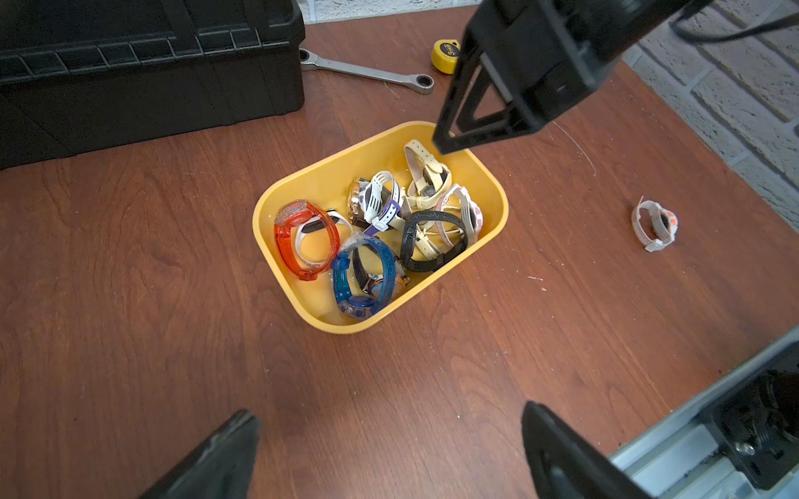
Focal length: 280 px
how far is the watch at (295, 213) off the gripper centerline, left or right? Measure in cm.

left: 10.0

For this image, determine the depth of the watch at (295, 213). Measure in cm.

28.2

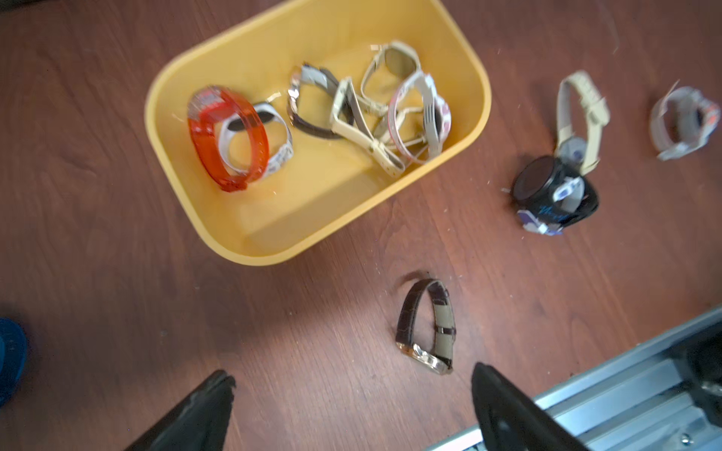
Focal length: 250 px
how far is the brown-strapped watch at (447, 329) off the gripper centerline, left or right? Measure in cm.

right: 8.0

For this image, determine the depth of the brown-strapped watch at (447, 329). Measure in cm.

22.4

